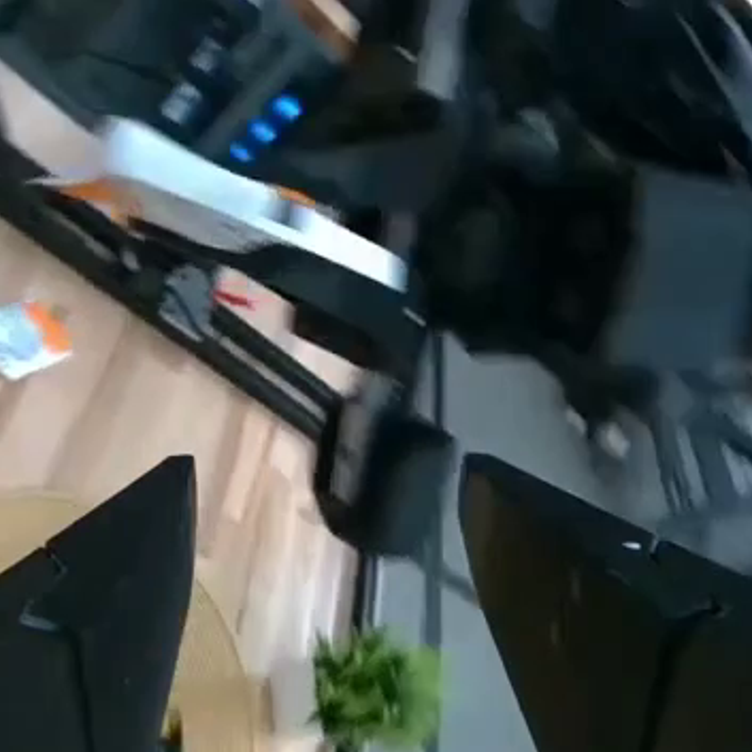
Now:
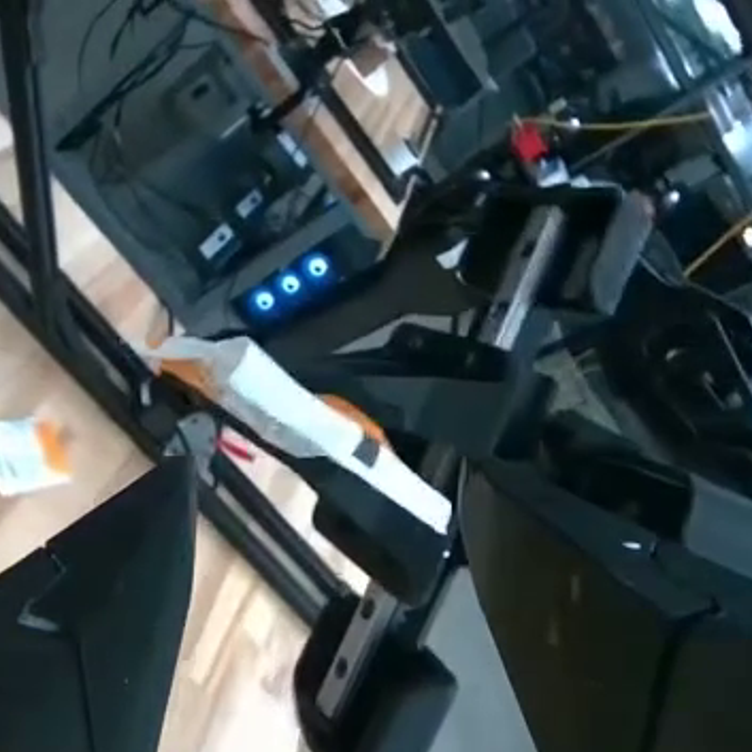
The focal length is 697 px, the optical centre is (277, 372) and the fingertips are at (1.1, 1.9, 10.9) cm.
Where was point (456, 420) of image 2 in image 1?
[400, 182]
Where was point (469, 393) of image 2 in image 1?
[404, 150]
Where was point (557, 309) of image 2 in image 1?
[483, 47]
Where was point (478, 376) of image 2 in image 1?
[409, 130]
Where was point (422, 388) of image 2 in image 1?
[352, 156]
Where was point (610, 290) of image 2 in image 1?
[542, 9]
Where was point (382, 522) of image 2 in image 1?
[347, 301]
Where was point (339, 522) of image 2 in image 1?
[315, 320]
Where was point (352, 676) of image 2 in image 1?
[359, 461]
